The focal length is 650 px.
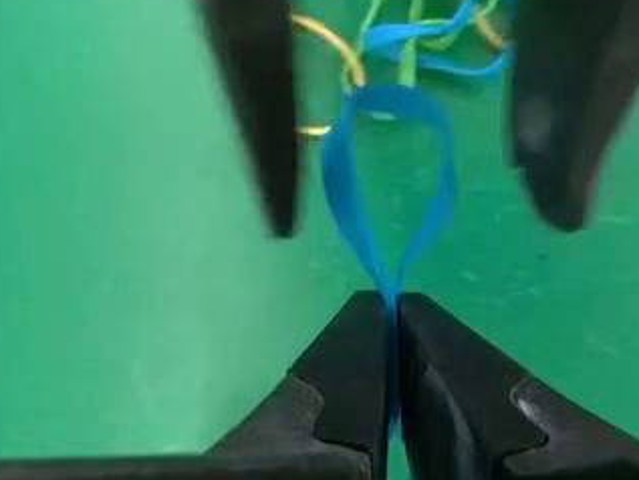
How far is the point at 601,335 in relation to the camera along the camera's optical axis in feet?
0.690

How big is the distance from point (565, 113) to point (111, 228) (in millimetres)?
170

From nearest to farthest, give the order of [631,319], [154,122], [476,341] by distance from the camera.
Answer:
[476,341] → [631,319] → [154,122]

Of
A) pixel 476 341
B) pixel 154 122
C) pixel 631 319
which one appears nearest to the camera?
pixel 476 341

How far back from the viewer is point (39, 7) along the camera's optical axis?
0.251 meters

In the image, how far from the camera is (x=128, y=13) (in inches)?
9.78

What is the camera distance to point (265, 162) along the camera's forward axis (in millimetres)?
91

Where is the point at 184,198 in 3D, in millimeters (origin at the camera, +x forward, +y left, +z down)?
(230, 47, -15)

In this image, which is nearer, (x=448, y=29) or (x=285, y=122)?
(x=285, y=122)

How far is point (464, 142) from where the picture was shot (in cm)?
22.8

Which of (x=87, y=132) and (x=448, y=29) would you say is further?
(x=87, y=132)

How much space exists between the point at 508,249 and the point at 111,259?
0.445 feet

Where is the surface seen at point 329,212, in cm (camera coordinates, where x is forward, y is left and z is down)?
(22.5, -0.4, -1.0)

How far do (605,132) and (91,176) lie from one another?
184 millimetres

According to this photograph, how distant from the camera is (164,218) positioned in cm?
22.9

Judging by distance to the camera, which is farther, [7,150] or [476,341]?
[7,150]

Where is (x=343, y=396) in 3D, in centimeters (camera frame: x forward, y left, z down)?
(7.0, -0.3, 1.6)

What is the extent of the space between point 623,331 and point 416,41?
121 mm

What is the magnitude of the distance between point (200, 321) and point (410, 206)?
3.18 inches

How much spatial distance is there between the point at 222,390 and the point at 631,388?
130 mm

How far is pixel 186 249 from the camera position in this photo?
0.742 ft

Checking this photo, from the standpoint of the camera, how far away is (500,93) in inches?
9.09

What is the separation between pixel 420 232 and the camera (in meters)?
0.222
